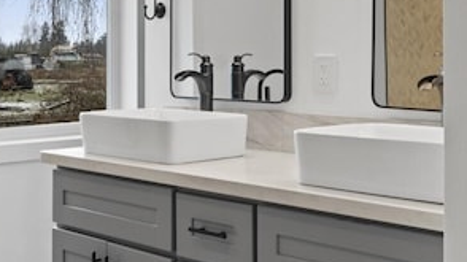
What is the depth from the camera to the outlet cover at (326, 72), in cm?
276.8
